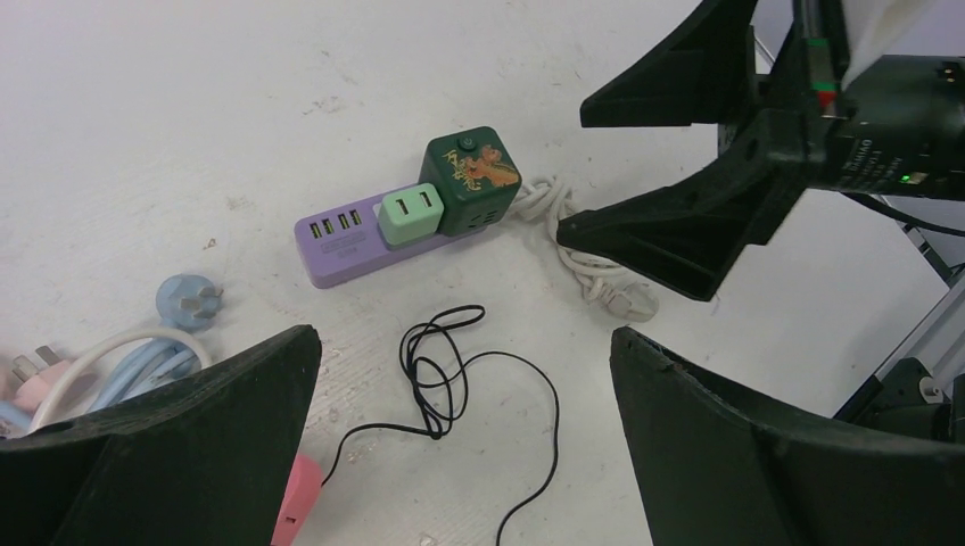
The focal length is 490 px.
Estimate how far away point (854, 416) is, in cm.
47.4
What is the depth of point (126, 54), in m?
0.403
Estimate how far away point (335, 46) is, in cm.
45.6
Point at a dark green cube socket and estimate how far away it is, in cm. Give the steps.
Pixel: (472, 179)
Edges: (453, 133), (485, 226)
Size in pixels = sqrt((485 - 453)^2 + (226 - 133)^2) = 98 px
True size ≈ 7.3 cm
Depth = focal length * true size / size in pixels = 490 * 7.3 / 98 = 36.5 cm
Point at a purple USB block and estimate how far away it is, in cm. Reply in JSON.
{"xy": [335, 245], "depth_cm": 36.6}
